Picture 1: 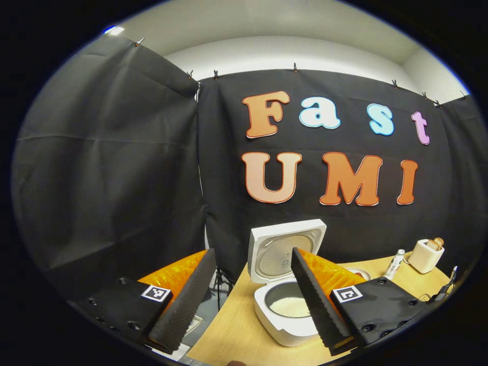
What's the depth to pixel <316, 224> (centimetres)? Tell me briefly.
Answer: 39.1 centimetres.
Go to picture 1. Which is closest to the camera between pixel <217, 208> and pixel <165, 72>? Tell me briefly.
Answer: Pixel <165, 72>, it seems.
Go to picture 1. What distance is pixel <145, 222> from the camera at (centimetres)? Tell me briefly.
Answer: Roughly 57.0 centimetres from the viewpoint.
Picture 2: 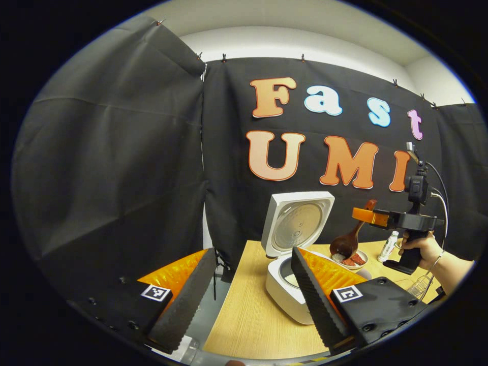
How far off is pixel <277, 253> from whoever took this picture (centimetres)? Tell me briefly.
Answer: About 50.0 centimetres.
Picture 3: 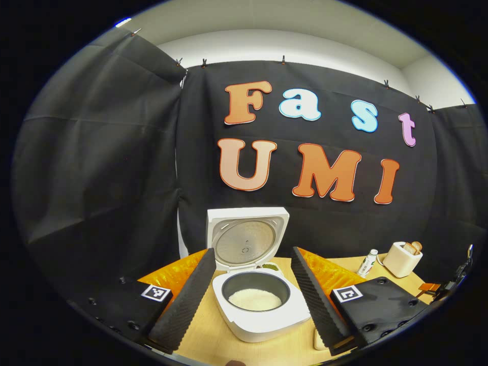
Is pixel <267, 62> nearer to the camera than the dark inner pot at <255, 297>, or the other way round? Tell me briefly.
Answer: Closer: the dark inner pot at <255, 297>
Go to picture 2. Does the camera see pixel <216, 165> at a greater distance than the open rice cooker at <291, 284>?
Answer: yes
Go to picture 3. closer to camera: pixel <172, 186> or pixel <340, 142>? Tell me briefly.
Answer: Pixel <340, 142> is closest.
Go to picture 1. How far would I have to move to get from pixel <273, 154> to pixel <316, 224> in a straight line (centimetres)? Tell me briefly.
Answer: Around 52.2 centimetres.
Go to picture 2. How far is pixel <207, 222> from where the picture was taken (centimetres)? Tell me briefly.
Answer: Approximately 104.6 centimetres.
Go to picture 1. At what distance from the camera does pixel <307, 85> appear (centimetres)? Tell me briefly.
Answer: Looks like 71.5 centimetres.
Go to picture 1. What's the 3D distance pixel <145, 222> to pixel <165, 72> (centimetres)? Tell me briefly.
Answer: About 86.0 centimetres apart.
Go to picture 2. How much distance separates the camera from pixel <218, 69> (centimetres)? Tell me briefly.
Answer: Maybe 83.8 centimetres.
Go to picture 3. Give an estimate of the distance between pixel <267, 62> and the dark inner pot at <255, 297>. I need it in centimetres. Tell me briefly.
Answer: I get 132.5 centimetres.
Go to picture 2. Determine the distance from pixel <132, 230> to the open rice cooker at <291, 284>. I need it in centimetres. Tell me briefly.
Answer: Just about 55.3 centimetres.
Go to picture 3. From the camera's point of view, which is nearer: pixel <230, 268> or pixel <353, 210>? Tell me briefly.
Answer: Should be pixel <230, 268>.
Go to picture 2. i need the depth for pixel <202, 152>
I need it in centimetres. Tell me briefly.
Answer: Looks like 96.8 centimetres.
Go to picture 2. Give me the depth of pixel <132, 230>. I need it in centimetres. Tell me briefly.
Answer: Approximately 45.6 centimetres.
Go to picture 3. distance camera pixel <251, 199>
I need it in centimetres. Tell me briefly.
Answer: 84.2 centimetres, roughly.
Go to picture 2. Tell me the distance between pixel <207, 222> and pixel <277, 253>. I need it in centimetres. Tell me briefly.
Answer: Somewhere around 65.5 centimetres.
